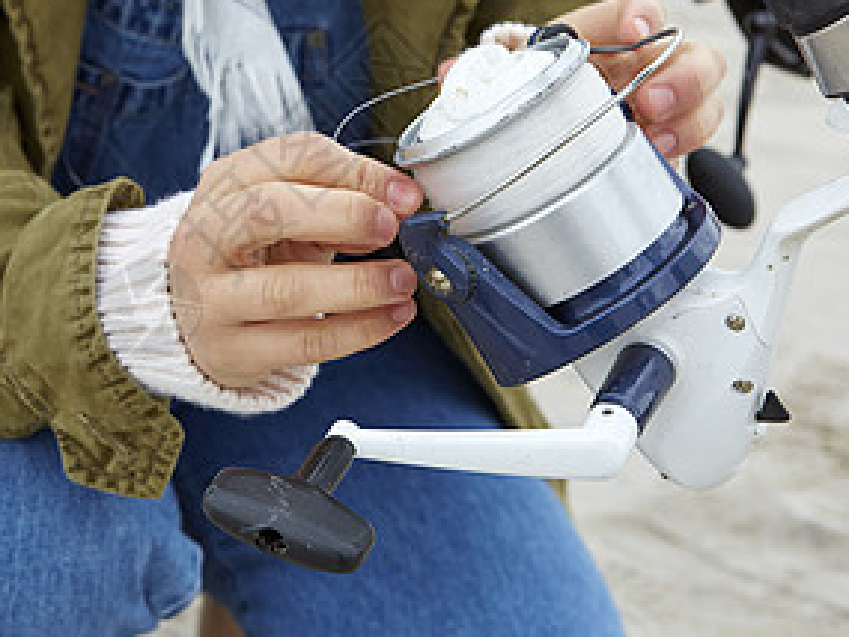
1. If you measured from the camera, would the white knit sweater sleeve at pixel (156, 322) or the fishing reel at pixel (567, 299) be closer?
the fishing reel
2. The fishing reel at pixel (567, 299) width? Report lengths in cm.
around 14.4 centimetres
3. Calculate the distance from the fishing reel at pixel (567, 299) to the white knit sweater sleeve at pixel (156, 322). Report lengths in cm.
around 17.6 centimetres
4. Grasp planning: width of the white knit sweater sleeve at pixel (156, 322)? Report lengths in cm.
around 8.7 centimetres
